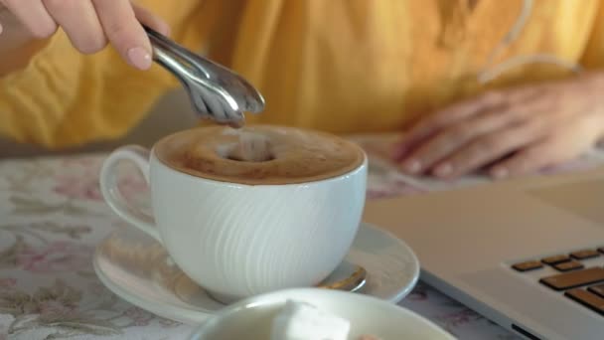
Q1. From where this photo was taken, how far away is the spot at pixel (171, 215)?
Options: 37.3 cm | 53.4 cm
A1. 53.4 cm

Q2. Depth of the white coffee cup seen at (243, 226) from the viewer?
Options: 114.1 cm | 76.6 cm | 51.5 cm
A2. 51.5 cm

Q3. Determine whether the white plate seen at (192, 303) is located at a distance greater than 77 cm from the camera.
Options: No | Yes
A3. No

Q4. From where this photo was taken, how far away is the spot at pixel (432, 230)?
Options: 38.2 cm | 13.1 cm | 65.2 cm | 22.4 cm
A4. 65.2 cm

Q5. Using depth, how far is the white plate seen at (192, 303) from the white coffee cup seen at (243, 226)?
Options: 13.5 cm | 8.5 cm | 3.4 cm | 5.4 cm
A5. 5.4 cm

